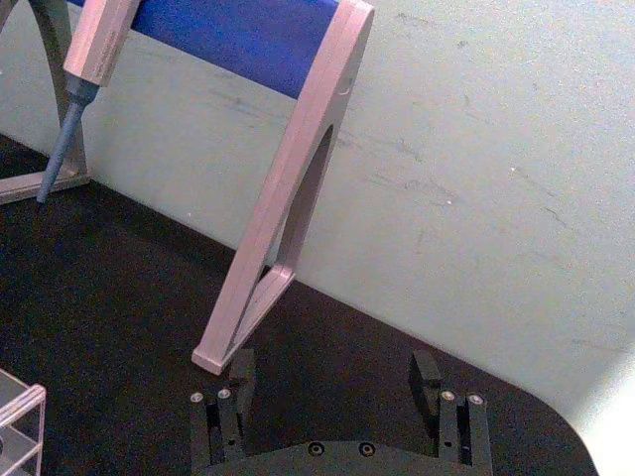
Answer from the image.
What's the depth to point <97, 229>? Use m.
~0.401 m
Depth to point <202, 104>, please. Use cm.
~42.0 cm
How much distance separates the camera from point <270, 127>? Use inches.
~16.1 in
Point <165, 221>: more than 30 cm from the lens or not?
yep
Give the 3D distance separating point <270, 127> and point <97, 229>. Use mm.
~208 mm
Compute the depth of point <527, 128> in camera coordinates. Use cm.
~34.1 cm
